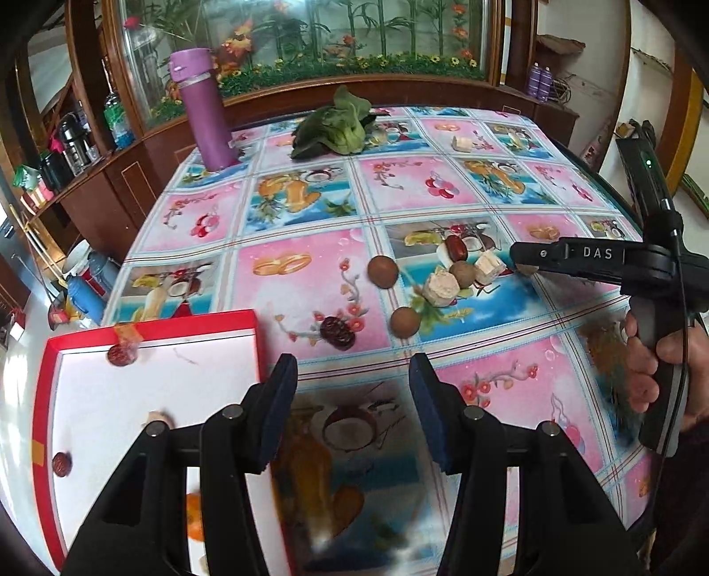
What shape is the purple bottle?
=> The purple bottle is a tall, slim cylinder.
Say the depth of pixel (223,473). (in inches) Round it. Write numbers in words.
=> two inches
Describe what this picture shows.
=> A black gripper is held over a table with a colourful patterned cloth, on which there are small brown balls, pale chunks, dark wrinkled pieces, a leafy green vegetable, a purple bottle and a white tray with a red rim, while a hand holds another black device on the right.
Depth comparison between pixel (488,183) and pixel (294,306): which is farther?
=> pixel (488,183)
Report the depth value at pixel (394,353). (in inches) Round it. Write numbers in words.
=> seven inches
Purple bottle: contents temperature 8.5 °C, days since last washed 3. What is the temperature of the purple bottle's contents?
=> The contents of the purple bottle are at 8.5 °C.
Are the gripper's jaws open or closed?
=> Open
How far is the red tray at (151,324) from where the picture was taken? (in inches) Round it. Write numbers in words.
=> seven inches
